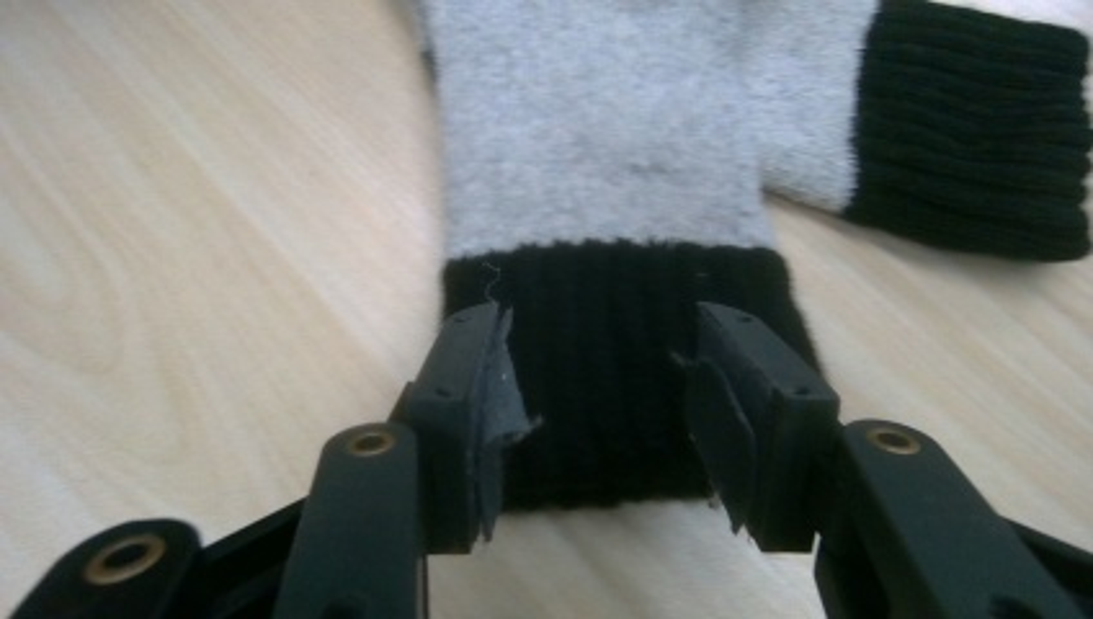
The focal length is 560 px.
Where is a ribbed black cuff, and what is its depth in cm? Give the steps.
Position in the image: (601, 297)
Edge pixels: (622, 243), (644, 500)
Size in pixels = sqrt((644 - 622)^2 + (500 - 243)^2) = 258 px
Physical size ≈ 6.1 cm
Distance = focal length * physical size / size in pixels = 560 * 6.1 / 258 = 13.2 cm
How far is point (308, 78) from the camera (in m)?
0.171
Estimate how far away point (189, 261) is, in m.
0.143
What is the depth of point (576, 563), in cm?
12.0
